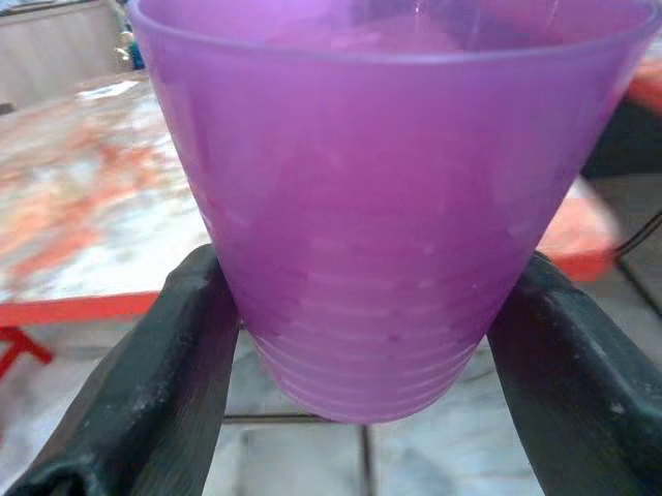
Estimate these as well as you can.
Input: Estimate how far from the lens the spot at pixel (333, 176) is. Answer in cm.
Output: About 6.0 cm
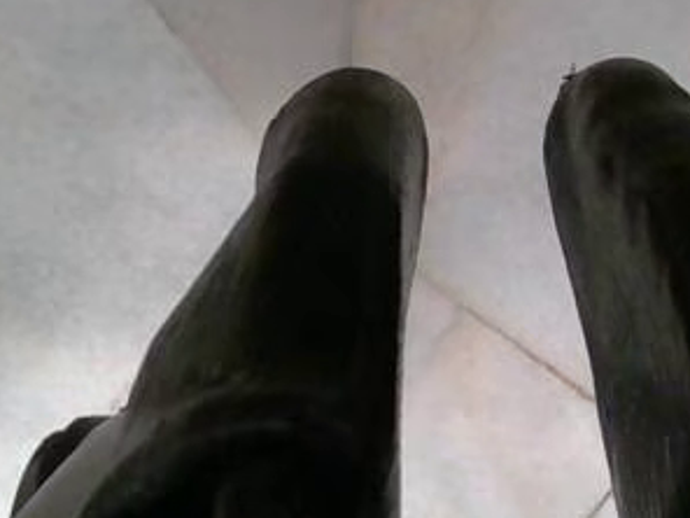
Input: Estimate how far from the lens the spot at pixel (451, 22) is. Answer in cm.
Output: About 62.3 cm
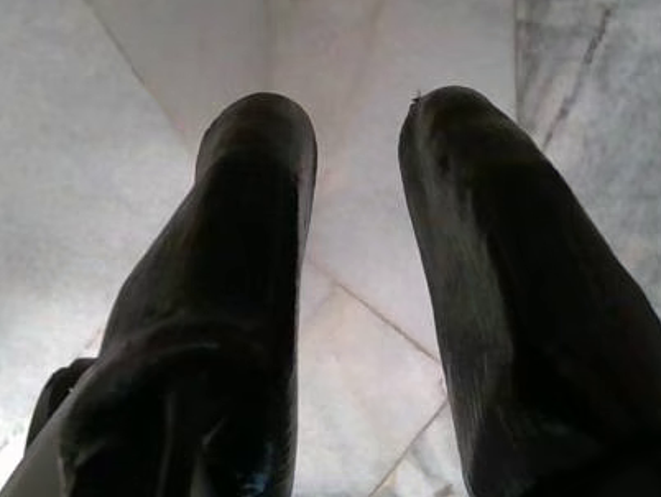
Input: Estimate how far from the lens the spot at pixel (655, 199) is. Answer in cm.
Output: About 67.6 cm
